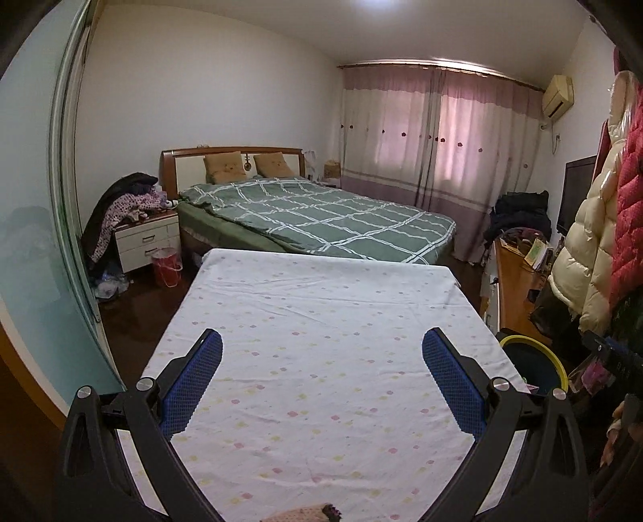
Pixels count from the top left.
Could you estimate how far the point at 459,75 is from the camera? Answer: 2.06 m.
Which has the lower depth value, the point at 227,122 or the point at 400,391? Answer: The point at 400,391.
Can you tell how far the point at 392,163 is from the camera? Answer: 3.06 m.
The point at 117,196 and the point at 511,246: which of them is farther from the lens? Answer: The point at 511,246.
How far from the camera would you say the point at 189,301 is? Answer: 0.41 m.
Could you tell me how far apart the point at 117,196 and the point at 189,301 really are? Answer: 1.74 m.
